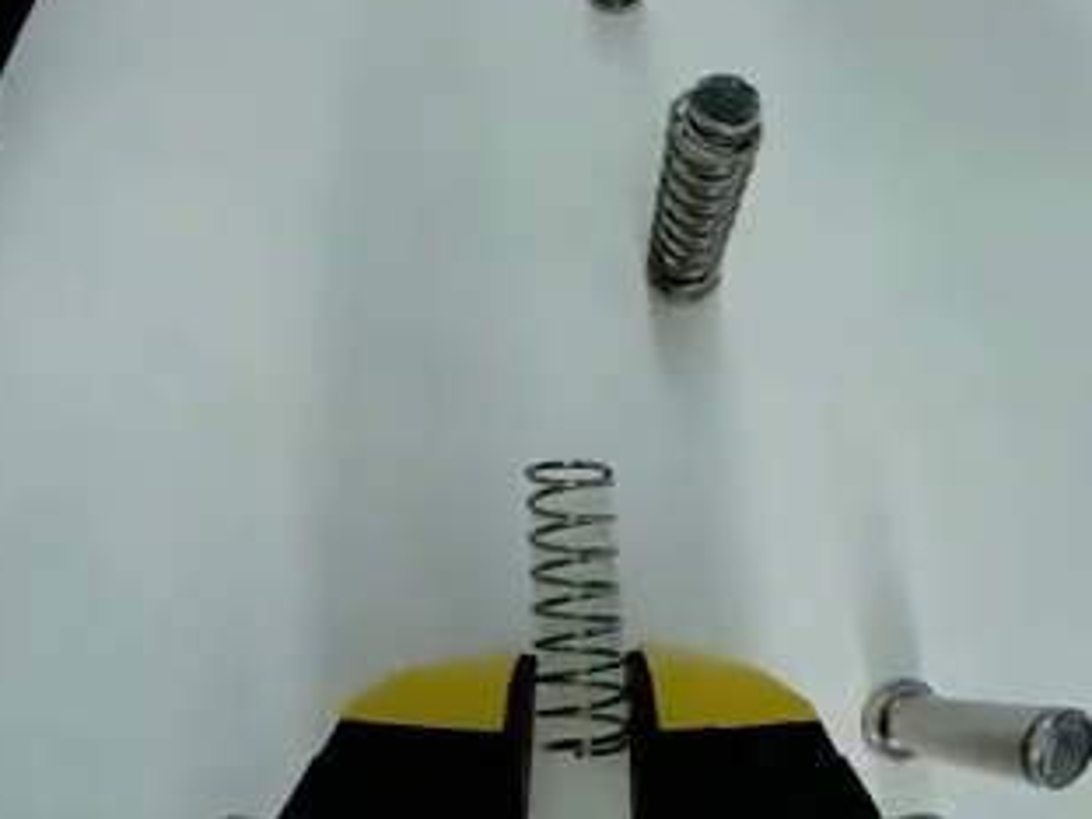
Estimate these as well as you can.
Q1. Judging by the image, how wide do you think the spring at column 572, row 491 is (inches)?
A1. 0.6 in.

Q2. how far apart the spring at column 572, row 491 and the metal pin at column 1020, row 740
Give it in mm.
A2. 94 mm.

